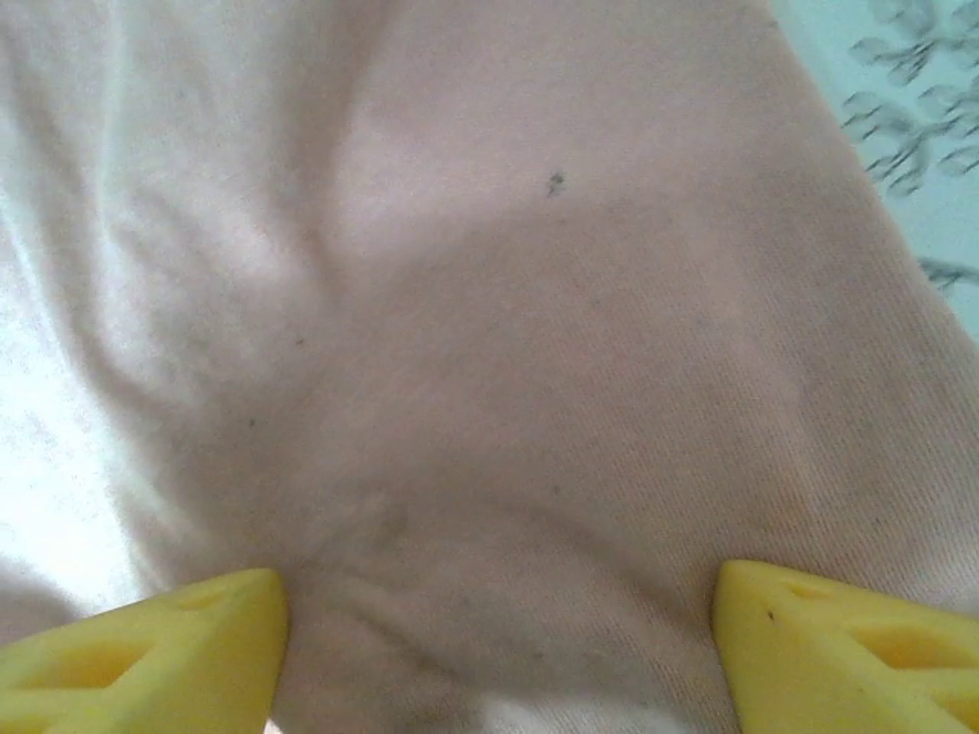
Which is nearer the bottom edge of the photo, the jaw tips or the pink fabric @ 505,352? The jaw tips are closer to the bottom edge than the pink fabric @ 505,352.
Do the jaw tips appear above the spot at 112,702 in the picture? Yes.
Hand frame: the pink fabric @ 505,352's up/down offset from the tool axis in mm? Shift 34 mm up to line up.
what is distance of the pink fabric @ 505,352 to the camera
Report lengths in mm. 95 mm or so.
